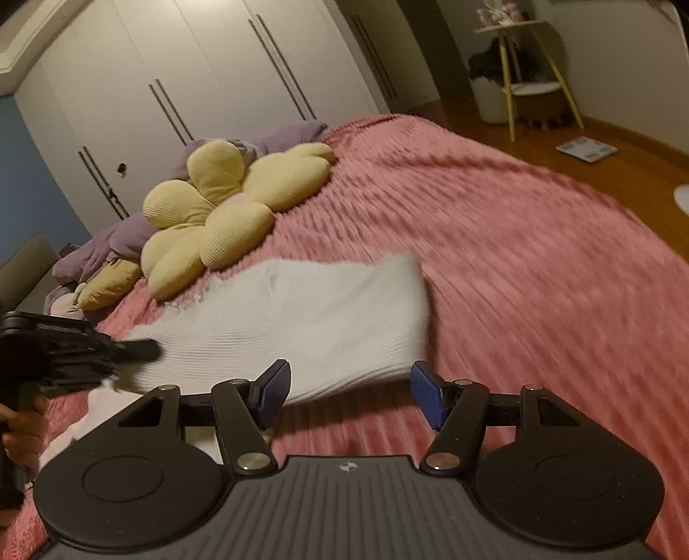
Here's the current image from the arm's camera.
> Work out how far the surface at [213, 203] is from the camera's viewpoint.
Around 75.5cm
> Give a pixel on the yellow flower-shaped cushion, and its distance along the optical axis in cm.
[224, 215], 55.4cm
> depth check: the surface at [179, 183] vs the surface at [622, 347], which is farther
The surface at [179, 183]
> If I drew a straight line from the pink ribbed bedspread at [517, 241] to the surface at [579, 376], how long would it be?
Around 14.1cm
